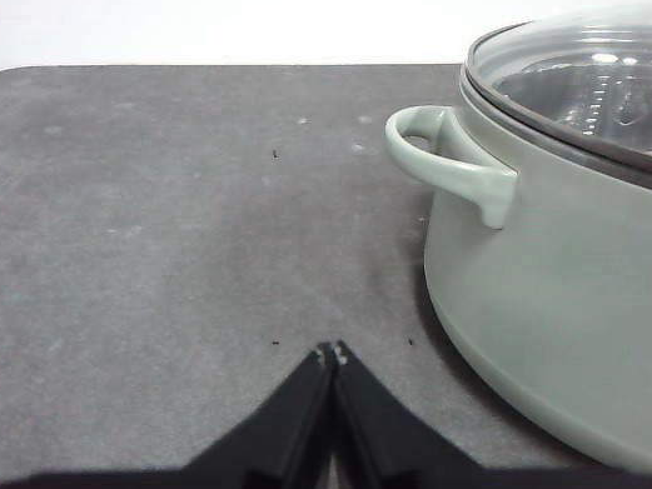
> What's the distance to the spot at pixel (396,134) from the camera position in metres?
0.233 m
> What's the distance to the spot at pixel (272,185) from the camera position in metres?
0.452 m
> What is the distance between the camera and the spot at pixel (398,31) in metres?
0.726 m
